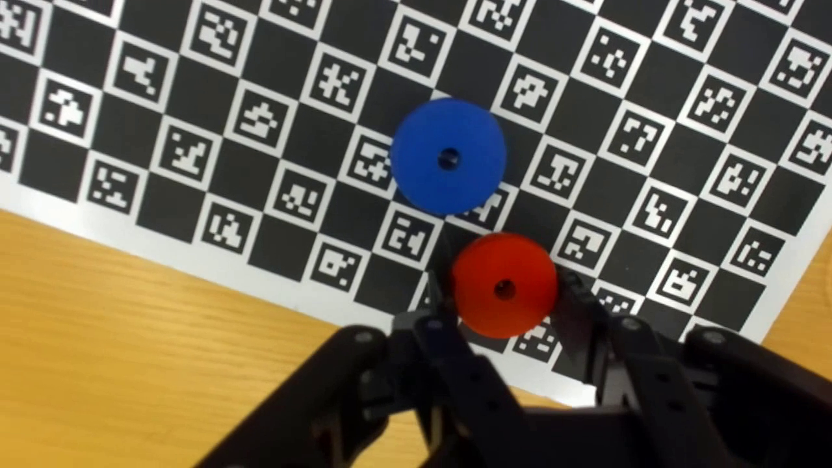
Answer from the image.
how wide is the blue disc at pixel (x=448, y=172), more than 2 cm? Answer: yes
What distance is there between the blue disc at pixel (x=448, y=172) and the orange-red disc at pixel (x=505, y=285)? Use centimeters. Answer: 4.6 cm
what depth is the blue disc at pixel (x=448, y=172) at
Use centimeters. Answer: 15.4 cm
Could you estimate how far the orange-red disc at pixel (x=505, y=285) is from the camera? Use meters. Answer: 0.169 m
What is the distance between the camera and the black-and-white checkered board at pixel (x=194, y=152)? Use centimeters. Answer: 16.2 cm
